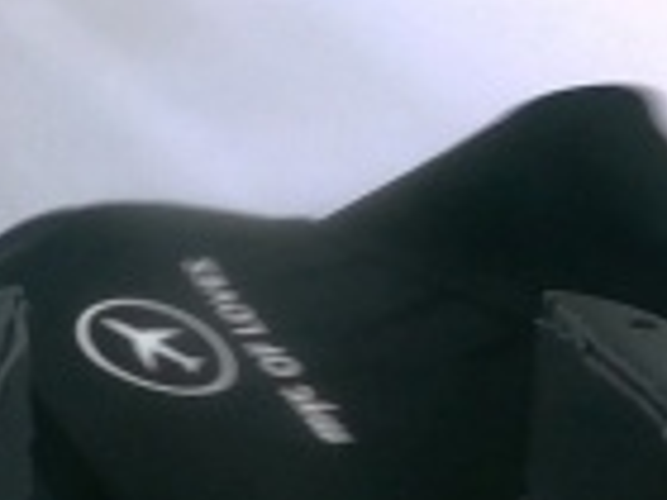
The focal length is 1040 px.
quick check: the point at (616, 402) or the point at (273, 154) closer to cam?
point at (616, 402)
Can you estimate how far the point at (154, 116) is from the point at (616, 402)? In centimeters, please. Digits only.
17.6
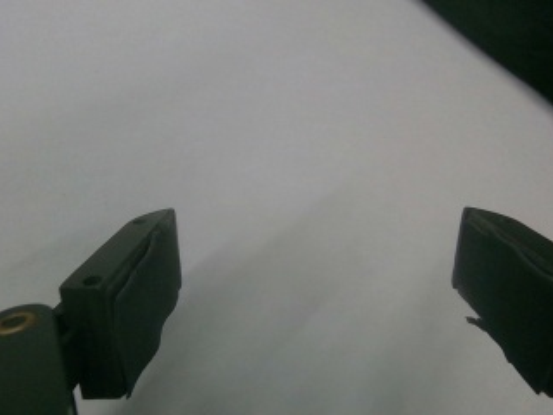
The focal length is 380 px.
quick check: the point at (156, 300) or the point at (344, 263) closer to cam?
point at (156, 300)
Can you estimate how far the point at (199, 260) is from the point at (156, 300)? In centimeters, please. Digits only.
4.9
